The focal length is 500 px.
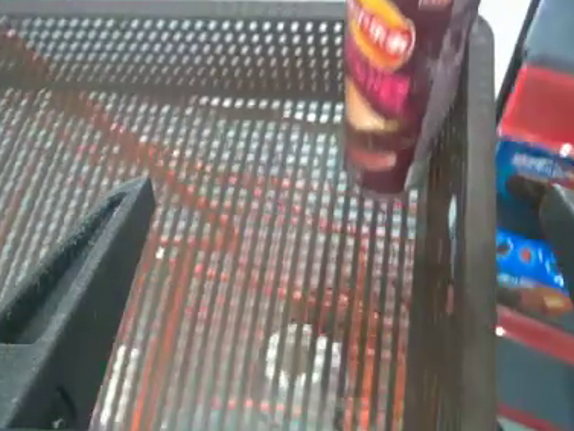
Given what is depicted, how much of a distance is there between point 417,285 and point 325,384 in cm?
9.5

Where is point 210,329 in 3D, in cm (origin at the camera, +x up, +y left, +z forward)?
(-8.4, 5.5, 36.5)

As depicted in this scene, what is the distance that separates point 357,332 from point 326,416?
0.196 feet

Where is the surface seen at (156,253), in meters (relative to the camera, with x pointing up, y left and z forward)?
(-0.030, 0.101, 0.388)

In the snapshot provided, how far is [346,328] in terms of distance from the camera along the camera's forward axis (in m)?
0.35

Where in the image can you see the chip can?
(407, 69)

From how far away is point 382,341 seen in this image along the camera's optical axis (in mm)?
341

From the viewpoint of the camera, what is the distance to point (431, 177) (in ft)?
1.21

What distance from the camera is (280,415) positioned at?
0.34 meters

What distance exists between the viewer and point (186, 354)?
360 mm

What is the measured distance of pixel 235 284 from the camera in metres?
0.37

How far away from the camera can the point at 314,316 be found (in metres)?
0.36

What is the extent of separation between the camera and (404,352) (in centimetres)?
33.4

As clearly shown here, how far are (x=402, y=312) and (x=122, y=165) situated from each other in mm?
258

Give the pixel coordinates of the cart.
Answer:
(3, 130)

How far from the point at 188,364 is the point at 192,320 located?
0.03m
